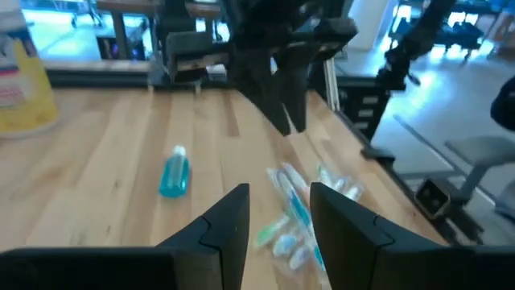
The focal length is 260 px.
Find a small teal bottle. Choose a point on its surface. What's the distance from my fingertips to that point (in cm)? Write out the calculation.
Where the fingertips would meet: at (283, 192), depth ≈ 11.0 cm
Small teal bottle: at (174, 178), depth ≈ 35.4 cm
Ahead = object depth − fingertip depth = 35.4 − 11.0 = 24.4 cm
Right of the fingertips ≈ -12.6 cm
Down from the fingertips ≈ 2.3 cm
Distance = √(ahead² + right² + down²) = √(24.4² + (-12.6)² + 2.3²) = 27.6 cm
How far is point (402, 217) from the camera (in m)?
0.36
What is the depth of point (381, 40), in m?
3.92
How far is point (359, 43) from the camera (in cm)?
382.8
